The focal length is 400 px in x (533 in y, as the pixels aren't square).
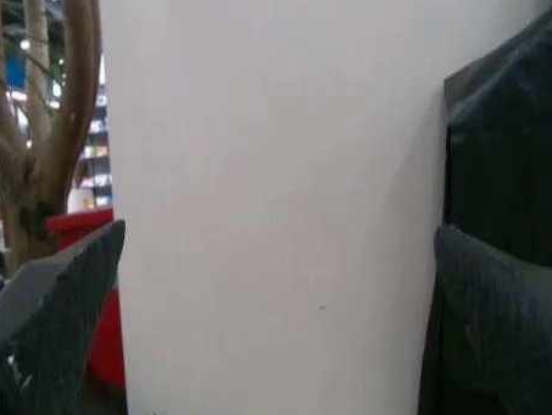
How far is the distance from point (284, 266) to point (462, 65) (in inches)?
10.68

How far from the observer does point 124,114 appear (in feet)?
1.62

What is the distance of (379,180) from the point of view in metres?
0.49

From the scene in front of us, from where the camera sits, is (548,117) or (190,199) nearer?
(548,117)

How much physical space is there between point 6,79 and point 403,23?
0.90 meters

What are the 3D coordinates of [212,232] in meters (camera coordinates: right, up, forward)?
(-0.082, -0.025, 0.507)

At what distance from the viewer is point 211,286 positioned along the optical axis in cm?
51.4

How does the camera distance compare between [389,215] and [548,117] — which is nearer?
[548,117]

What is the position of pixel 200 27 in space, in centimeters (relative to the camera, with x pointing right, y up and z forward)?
(-9.2, 16.2, 48.3)

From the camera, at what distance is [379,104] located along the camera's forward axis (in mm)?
485

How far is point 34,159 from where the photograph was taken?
87.9cm

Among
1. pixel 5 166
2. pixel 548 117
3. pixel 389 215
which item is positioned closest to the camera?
pixel 548 117

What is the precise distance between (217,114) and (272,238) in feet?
0.44

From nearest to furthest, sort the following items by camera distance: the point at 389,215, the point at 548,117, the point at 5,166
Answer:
the point at 548,117, the point at 389,215, the point at 5,166

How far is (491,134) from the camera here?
1.412 ft

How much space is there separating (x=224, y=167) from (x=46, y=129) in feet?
2.12

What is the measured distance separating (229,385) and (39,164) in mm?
637

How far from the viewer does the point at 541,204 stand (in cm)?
42.8

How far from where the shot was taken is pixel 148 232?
1.672 feet

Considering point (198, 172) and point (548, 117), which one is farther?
point (198, 172)

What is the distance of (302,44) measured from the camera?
0.48 metres

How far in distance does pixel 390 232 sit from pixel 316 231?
0.296ft

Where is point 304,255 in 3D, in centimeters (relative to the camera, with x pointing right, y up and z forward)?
(3.5, -4.7, 50.6)
